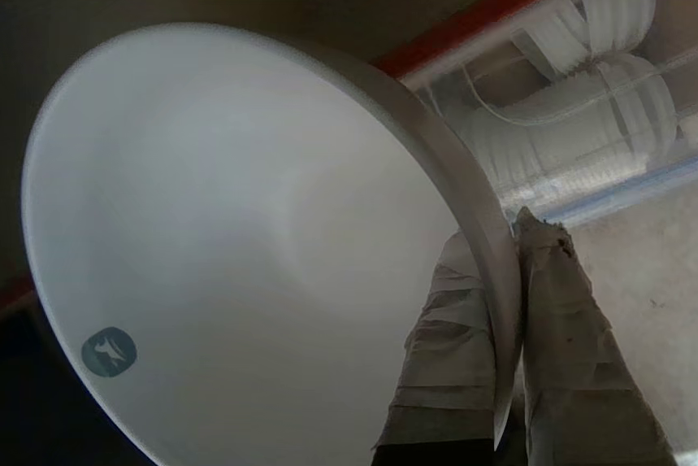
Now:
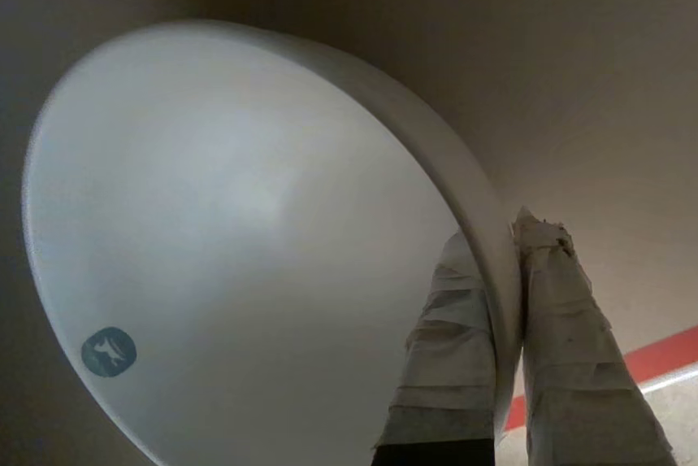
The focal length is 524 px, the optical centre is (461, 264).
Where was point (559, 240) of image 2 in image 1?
on the gripper
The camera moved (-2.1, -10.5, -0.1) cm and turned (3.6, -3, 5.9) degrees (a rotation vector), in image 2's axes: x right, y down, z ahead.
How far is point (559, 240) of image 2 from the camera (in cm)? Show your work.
Match in image 1: it moves with the camera, so can't triangulate
Estimated depth ≈ 10.4 cm
